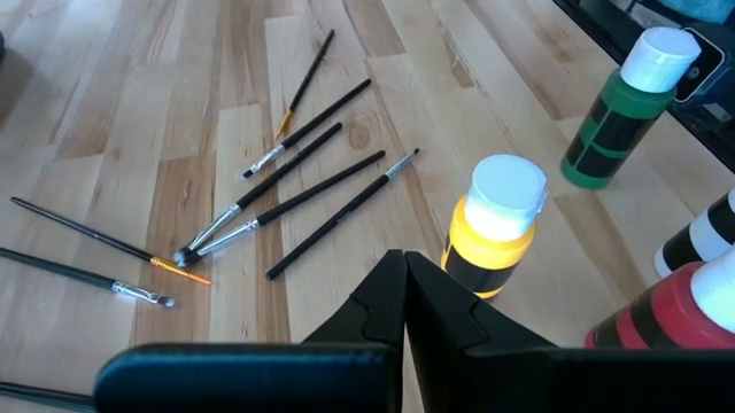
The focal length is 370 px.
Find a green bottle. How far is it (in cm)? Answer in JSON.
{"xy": [639, 90], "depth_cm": 19.6}
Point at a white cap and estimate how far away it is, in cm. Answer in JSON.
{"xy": [667, 49], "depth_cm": 18.0}
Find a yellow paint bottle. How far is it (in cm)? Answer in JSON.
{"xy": [494, 217], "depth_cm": 13.4}
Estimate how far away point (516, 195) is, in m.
0.130
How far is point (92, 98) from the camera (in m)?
0.329
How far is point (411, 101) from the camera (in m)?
0.313
